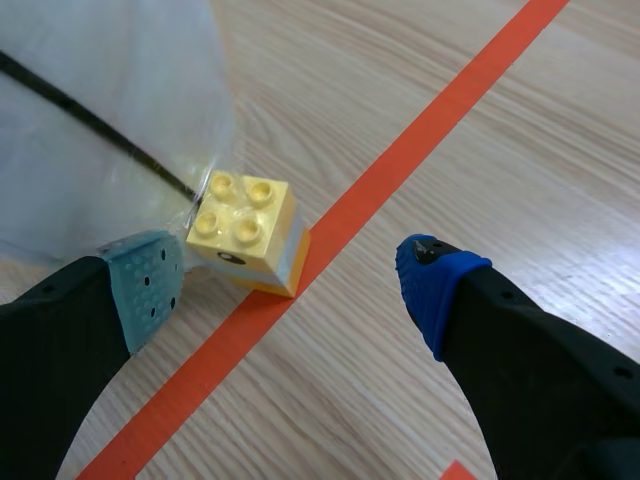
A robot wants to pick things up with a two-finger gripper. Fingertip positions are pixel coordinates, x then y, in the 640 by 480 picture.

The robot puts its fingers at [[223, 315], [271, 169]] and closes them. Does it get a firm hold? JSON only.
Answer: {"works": true}

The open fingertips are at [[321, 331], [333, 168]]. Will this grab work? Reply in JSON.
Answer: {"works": false, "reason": "slips"}

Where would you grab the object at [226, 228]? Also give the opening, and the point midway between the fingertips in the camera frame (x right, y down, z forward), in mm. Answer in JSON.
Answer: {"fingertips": [[182, 288], [310, 187]], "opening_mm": 72, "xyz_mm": [-35, 0, 174]}

